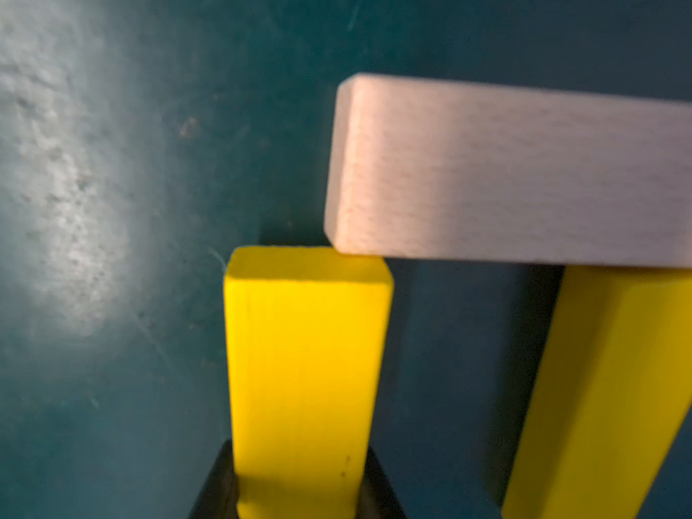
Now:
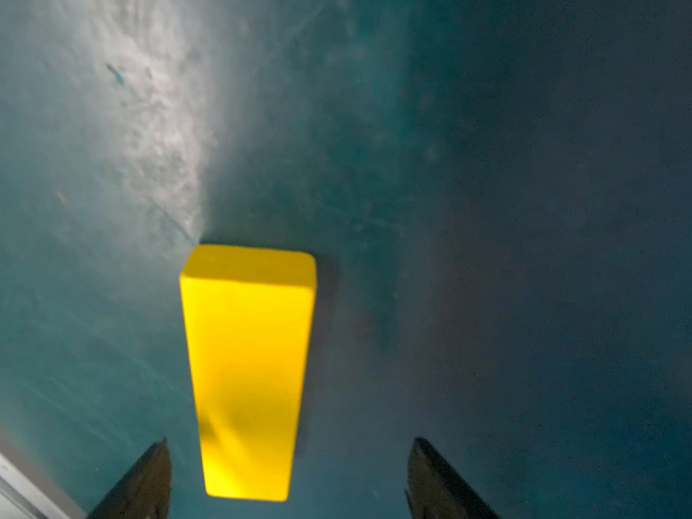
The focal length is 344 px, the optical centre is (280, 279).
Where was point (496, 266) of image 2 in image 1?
out of view
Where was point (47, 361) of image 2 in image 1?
out of view
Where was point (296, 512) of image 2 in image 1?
out of view
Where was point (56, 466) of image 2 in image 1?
out of view
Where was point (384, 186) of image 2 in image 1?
out of view
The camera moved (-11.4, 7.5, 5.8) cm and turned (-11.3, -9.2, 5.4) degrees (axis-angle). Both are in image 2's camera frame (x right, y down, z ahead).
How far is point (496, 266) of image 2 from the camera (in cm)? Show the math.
Same point in image 1: out of view, so can't triangulate
Depth by eye ≈ 8.5 cm
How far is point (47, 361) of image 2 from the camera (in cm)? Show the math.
Same point in image 1: out of view, so can't triangulate
Depth by eye ≈ 11.1 cm
